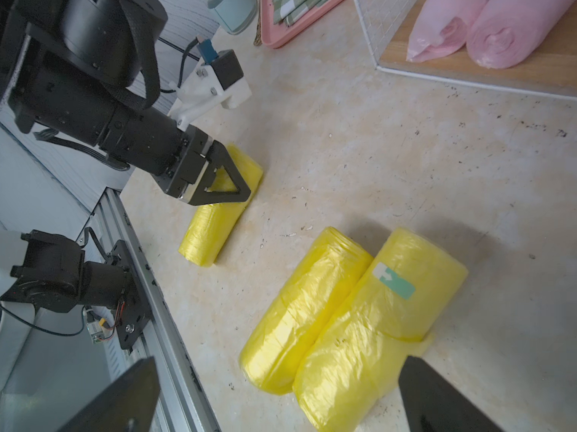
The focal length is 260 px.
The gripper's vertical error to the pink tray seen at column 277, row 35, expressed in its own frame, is 5.8 inches up.
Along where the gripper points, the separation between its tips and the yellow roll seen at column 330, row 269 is 3.8 inches.
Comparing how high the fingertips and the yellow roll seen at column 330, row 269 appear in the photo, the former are lower.
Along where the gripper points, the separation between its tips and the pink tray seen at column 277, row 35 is 16.2 inches.
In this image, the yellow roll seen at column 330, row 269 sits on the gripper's right.
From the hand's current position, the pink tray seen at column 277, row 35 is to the left.
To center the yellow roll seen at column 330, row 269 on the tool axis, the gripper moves 1.4 inches right and 1.2 inches down.
